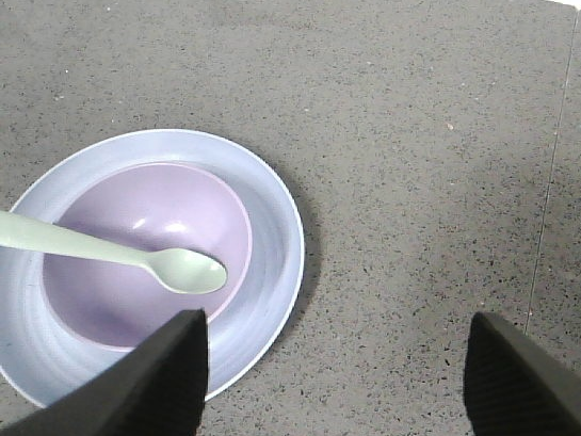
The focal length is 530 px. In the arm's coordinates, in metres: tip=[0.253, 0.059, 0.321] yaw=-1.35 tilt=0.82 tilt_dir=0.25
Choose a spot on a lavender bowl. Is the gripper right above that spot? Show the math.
Lavender bowl: at (150, 207)
Going straight down, the gripper lands at: (340, 430)
Gap right in the picture ≈ -0.145 m
Gap up in the picture ≈ 0.153 m
Picture right, in the arm's axes = (cos(yaw), sin(yaw)) = (cos(-1.35), sin(-1.35)) = (0.219, -0.976)
Picture up, in the arm's axes = (-sin(yaw), cos(yaw)) = (0.976, 0.219)
Move = gap right × picture right + gap up × picture up = -0.145 × (0.219, -0.976) + 0.153 × (0.976, 0.219) = (0.118, 0.175) m
New position = tip + move = (0.253, 0.059) + (0.118, 0.175) = (0.371, 0.234) m
Distance to move = √(0.118² + 0.175²) = 0.211 m
Lined up (within 0.02 m)? 0.211 ≥ 0.02, so no
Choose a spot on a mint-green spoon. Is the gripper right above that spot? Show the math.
Mint-green spoon: at (183, 271)
Going straight down, the gripper lands at: (340, 430)
Gap right in the picture ≈ -0.112 m
Gap up in the picture ≈ 0.102 m
Picture right, in the arm's axes = (cos(yaw), sin(yaw)) = (cos(-1.35), sin(-1.35)) = (0.219, -0.976)
Picture up, in the arm's axes = (-sin(yaw), cos(yaw)) = (0.976, 0.219)
Move = gap right × picture right + gap up × picture up = -0.112 × (0.219, -0.976) + 0.102 × (0.976, 0.219) = (0.075, 0.132) m
New position = tip + move = (0.253, 0.059) + (0.075, 0.132) = (0.328, 0.191) m
Distance to move = √(0.075² + 0.132²) = 0.152 m
Lined up (within 0.02 m)? 0.152 ≥ 0.02, so no
